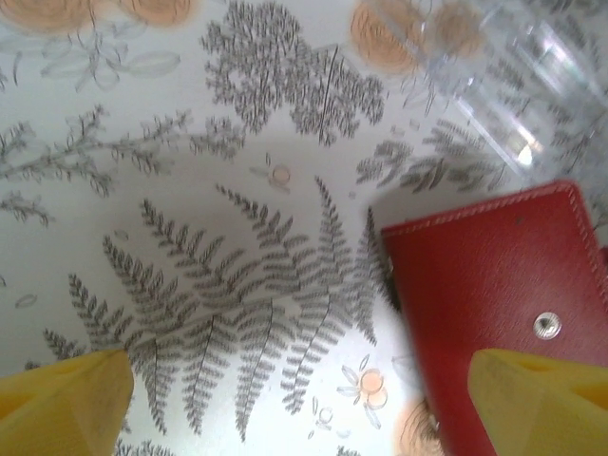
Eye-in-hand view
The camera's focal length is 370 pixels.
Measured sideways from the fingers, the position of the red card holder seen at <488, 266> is 70 mm right.
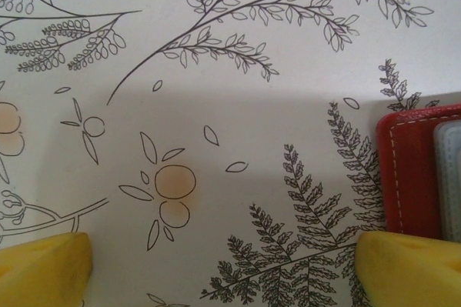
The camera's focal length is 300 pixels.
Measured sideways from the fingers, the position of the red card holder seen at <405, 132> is 46 mm right.
